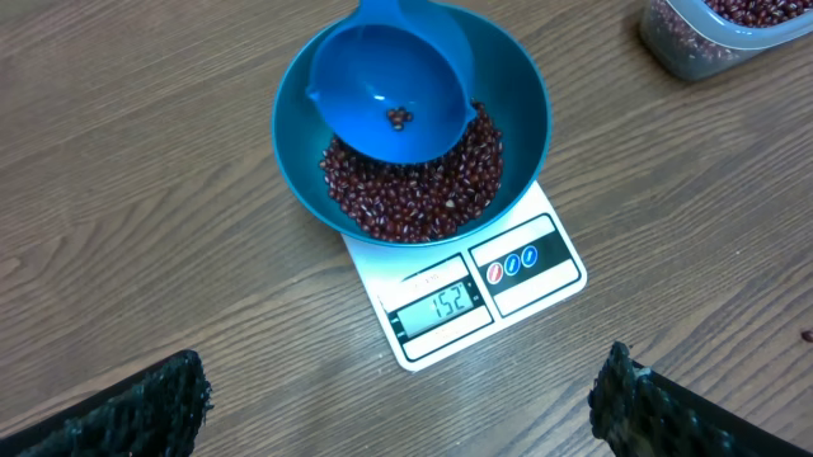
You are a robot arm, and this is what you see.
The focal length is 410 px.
Question: What up/down adjustment of the end effector, in its own frame, centers it on the blue bowl at x=510, y=86?
Answer: 3.6 cm up

Question: Does the scale at x=452, y=291 lie left or right of the jaws?
Answer: Right

Question: If I'm looking through this camera, how far away is the blue bowl at x=510, y=86?
Answer: 27.8 cm

Question: Left or right of the claw is the blue bowl at x=510, y=86?
Answer: Right

Question: What is the distance between the camera and the scale at x=452, y=291?
Answer: 29.9 cm

